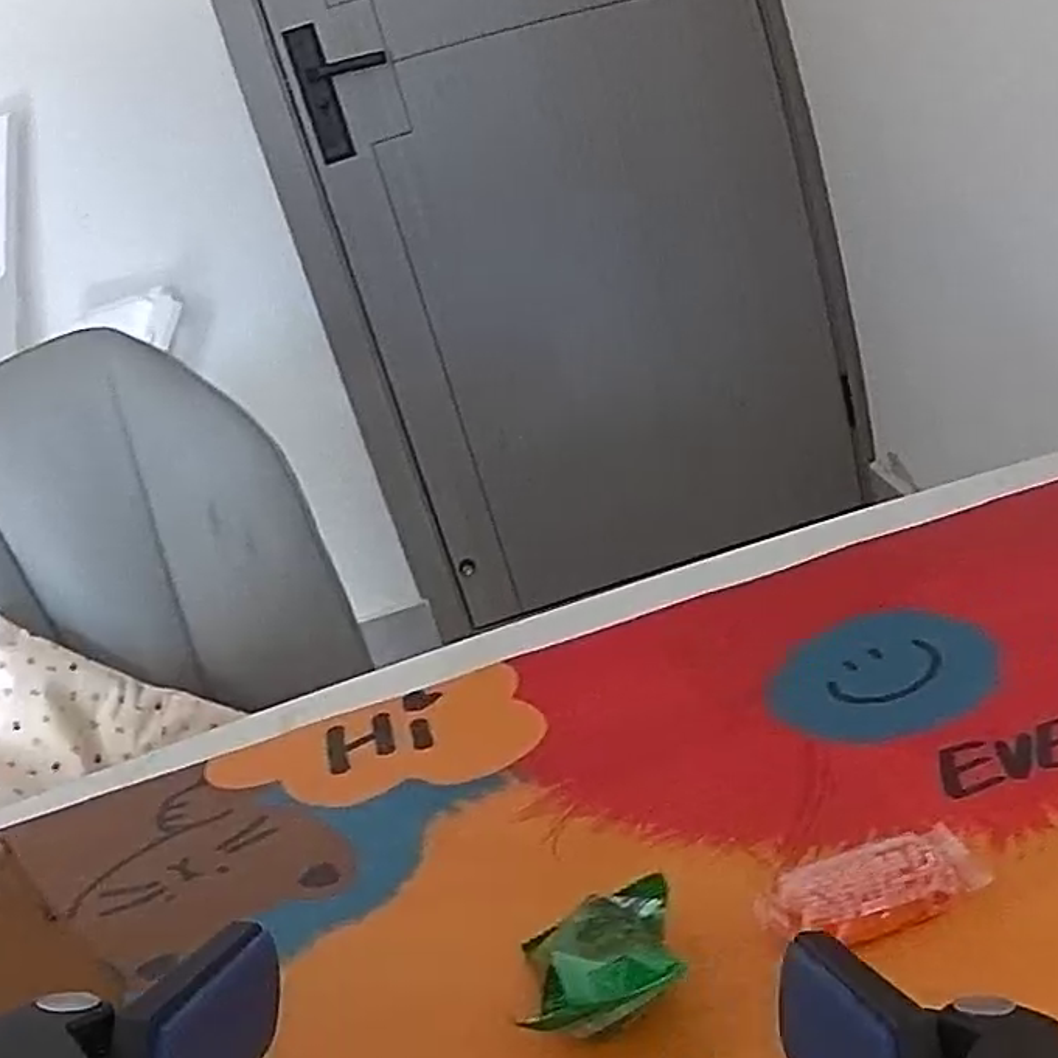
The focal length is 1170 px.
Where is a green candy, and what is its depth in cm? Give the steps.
Location: (598, 959)
Edges: (577, 906), (620, 1026)
Apparent size = sqrt((620 - 577)^2 + (1026 - 906)^2) = 127 px
Real size ≈ 3.8 cm
Depth = focal length * real size / apparent size = 1170 * 3.8 / 127 = 35.0 cm
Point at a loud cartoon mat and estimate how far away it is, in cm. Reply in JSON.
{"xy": [645, 765], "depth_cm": 44.5}
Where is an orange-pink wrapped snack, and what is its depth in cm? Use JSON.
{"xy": [878, 889], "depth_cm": 32.9}
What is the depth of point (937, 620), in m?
0.471
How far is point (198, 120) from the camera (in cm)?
164.2
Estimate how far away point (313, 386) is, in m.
1.879
